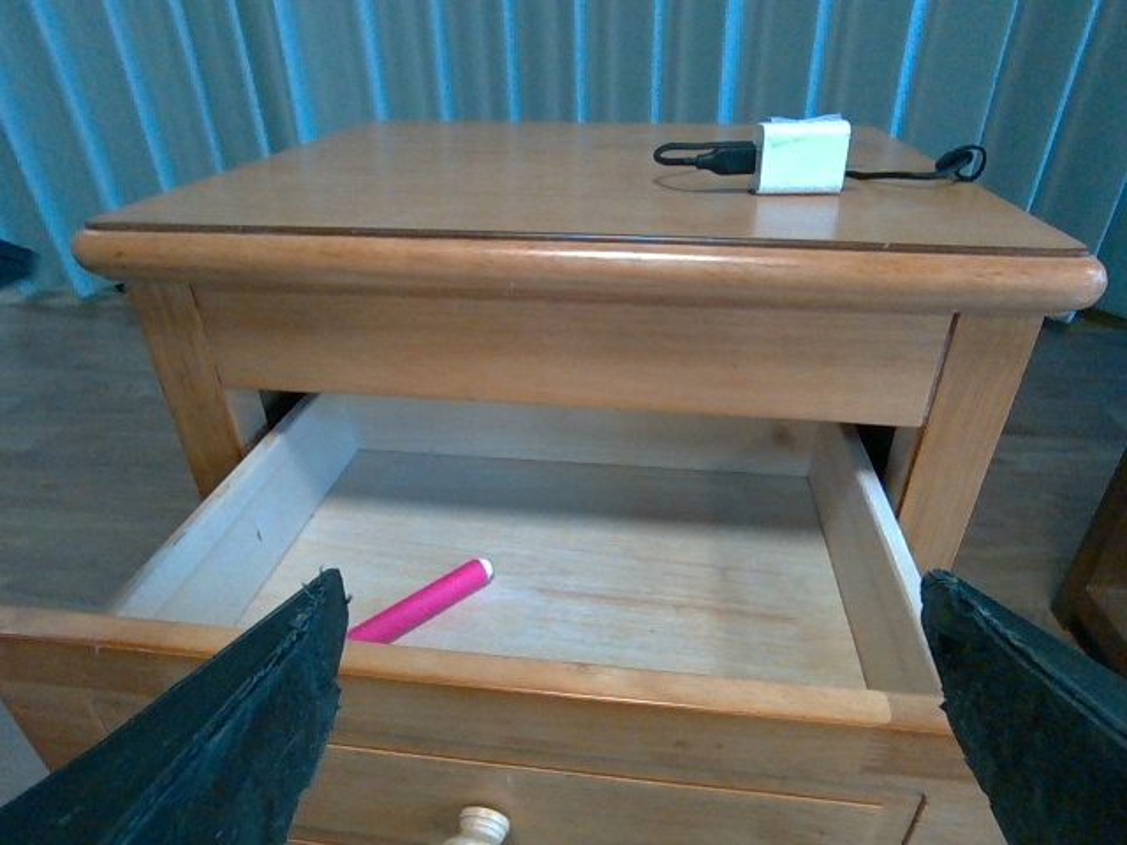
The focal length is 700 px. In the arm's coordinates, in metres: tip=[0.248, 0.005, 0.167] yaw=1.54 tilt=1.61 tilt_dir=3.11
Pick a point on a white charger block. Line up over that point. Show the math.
White charger block: at (803, 157)
Where the gripper would land: below the picture
Gap right in the picture: about 0.116 m
Gap up in the picture: about 0.310 m
Picture right, in the arm's axes = (cos(yaw), sin(yaw)) = (cos(1.54), sin(1.54)) = (0.031, 1.000)
Picture up, in the arm's axes = (-sin(yaw), cos(yaw)) = (-1.000, 0.031)
Move = gap right * picture right + gap up * picture up = 0.116 * (0.031, 1.000) + 0.310 * (-1.000, 0.031) = (-0.306, 0.126) m
New position = tip + move = (0.248, 0.005) + (-0.306, 0.126) = (-0.058, 0.131) m
Distance to move = sqrt((-0.306)^2 + 0.126^2) = 0.331 m
Lined up to begin with (within 0.02 m)? 0.331 >= 0.02, so no
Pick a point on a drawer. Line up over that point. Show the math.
Drawer: at (620, 687)
Where the gripper would land: below the picture
Gap right in the picture: about 0.007 m
Gap up in the picture: about 0.079 m
Picture right, in the arm's axes = (cos(yaw), sin(yaw)) = (cos(1.54), sin(1.54)) = (0.031, 1.000)
Picture up, in the arm's axes = (-sin(yaw), cos(yaw)) = (-1.000, 0.031)
Move = gap right * picture right + gap up * picture up = 0.007 * (0.031, 1.000) + 0.079 * (-1.000, 0.031) = (-0.079, 0.009) m
New position = tip + move = (0.248, 0.005) + (-0.079, 0.009) = (0.169, 0.014) m
Distance to move = sqrt((-0.079)^2 + 0.009^2) = 0.080 m
Lined up to begin with (within 0.02 m)? 0.080 >= 0.02, so no
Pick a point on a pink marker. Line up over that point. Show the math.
Pink marker: at (418, 602)
Where the gripper would land: below the picture
Gap right in the picture: about -0.095 m
Gap up in the picture: about 0.217 m
Picture right, in the arm's axes = (cos(yaw), sin(yaw)) = (cos(1.54), sin(1.54)) = (0.031, 1.000)
Picture up, in the arm's axes = (-sin(yaw), cos(yaw)) = (-1.000, 0.031)
Move = gap right * picture right + gap up * picture up = -0.095 * (0.031, 1.000) + 0.217 * (-1.000, 0.031) = (-0.220, -0.088) m
New position = tip + move = (0.248, 0.005) + (-0.220, -0.088) = (0.028, -0.083) m
Distance to move = sqrt((-0.220)^2 + (-0.088)^2) = 0.237 m
Lined up to begin with (within 0.02 m)? 0.237 >= 0.02, so no
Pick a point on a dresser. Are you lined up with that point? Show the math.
Dresser: at (581, 263)
Where the gripper would land: below the picture
Gap right in the picture: about -0.002 m
Gap up in the picture: about 0.230 m
Picture right, in the arm's axes = (cos(yaw), sin(yaw)) = (cos(1.54), sin(1.54)) = (0.031, 1.000)
Picture up, in the arm's axes = (-sin(yaw), cos(yaw)) = (-1.000, 0.031)
Move = gap right * picture right + gap up * picture up = -0.002 * (0.031, 1.000) + 0.230 * (-1.000, 0.031) = (-0.230, 0.005) m
New position = tip + move = (0.248, 0.005) + (-0.230, 0.005) = (0.018, 0.010) m
Distance to move = sqrt((-0.230)^2 + 0.005^2) = 0.230 m
Lined up (within 0.02 m)? 0.230 >= 0.02, so no
